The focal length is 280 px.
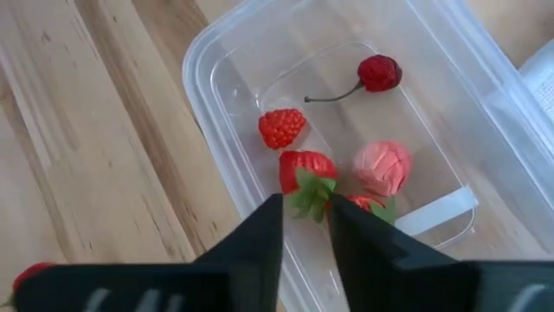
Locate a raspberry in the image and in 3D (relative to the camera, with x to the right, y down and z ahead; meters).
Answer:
(281, 127), at (0.000, -0.017, 0.163)

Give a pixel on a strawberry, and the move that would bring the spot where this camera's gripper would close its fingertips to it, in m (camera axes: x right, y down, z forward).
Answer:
(306, 173), offset (0.001, -0.011, 0.019)

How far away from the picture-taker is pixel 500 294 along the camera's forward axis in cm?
3.6

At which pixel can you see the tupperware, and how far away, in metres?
[227, 60], 0.147 metres

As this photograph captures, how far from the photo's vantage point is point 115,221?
0.20m

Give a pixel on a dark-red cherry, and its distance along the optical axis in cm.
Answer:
[379, 73], 15.5 cm

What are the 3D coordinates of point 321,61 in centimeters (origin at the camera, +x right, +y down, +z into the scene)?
(2.5, -6.1, 17.9)

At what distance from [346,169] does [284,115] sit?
4.9cm

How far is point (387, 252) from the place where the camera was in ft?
0.20

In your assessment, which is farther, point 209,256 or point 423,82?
point 423,82

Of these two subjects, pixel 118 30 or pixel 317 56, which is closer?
pixel 317 56

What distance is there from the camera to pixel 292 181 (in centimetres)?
13.4

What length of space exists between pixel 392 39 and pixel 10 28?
12.65 inches

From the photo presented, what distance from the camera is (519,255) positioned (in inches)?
5.69

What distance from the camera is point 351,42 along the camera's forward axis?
0.18m

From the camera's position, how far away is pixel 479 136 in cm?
15.4

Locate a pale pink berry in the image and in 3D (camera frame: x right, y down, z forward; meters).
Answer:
[382, 166], at (0.052, 0.005, 0.144)

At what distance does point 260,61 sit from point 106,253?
17.7 cm

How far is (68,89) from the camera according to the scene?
0.23 metres

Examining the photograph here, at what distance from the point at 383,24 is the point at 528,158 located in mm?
108

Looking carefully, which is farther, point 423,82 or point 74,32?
point 74,32

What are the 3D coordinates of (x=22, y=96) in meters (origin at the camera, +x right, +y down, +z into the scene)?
(-0.222, -0.052, 0.237)
